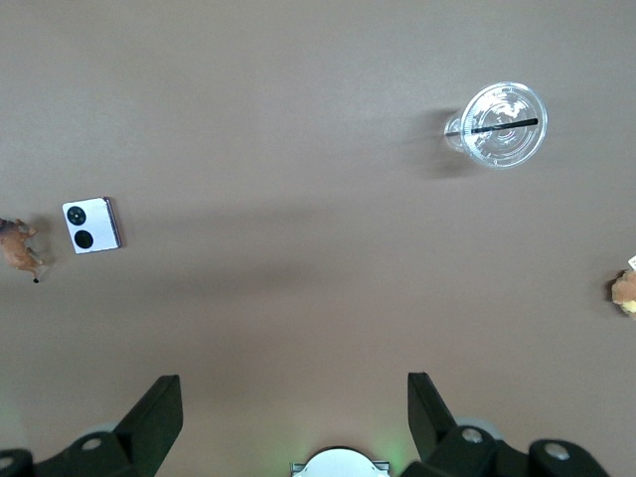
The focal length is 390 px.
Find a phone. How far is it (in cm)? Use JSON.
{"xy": [91, 227], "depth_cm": 62.2}
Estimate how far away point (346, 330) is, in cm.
66.1
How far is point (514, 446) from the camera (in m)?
0.699
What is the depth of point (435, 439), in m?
0.114
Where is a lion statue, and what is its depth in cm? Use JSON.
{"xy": [18, 246], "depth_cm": 61.1}
